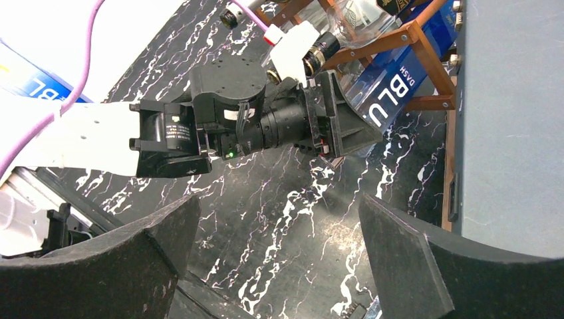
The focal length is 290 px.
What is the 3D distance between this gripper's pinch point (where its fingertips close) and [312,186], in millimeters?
385

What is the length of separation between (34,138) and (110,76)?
60.7cm

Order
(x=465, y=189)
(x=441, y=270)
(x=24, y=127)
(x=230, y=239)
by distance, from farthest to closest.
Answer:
(x=230, y=239)
(x=24, y=127)
(x=465, y=189)
(x=441, y=270)

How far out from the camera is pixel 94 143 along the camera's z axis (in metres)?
0.269

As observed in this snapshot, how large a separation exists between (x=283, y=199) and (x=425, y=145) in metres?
0.273

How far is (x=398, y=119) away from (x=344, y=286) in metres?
0.318

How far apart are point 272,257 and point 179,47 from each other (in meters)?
0.591

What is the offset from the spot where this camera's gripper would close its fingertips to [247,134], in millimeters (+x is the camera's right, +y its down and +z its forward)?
(-37, -49, 166)

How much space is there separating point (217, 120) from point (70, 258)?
8.79 inches

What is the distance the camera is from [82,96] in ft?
1.925

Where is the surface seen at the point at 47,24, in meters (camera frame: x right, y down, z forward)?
(-0.518, -0.305, 0.629)

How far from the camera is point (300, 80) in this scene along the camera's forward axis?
0.333 metres

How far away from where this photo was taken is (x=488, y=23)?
0.776 ft

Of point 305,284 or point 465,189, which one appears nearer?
point 465,189

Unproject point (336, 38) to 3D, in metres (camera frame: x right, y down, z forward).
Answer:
(0.068, -0.156, 0.362)

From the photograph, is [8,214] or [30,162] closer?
[30,162]

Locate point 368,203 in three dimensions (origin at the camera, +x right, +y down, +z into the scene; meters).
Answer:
(0.040, 0.019, 0.134)

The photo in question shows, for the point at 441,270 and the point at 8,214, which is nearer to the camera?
the point at 441,270

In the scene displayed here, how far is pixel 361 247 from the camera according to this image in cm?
47.1

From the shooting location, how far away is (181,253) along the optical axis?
123 millimetres

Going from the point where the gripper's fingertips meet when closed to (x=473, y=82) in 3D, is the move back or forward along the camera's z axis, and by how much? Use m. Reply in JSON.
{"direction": "forward", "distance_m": 0.070}

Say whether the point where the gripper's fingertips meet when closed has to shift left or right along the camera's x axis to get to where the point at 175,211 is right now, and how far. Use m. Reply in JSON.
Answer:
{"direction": "left", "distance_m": 0.041}

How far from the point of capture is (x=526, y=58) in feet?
0.701

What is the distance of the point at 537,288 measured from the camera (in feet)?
0.160

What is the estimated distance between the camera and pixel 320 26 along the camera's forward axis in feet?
1.576

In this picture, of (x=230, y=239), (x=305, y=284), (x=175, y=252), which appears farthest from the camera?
(x=230, y=239)

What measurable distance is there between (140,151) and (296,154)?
32.7 centimetres
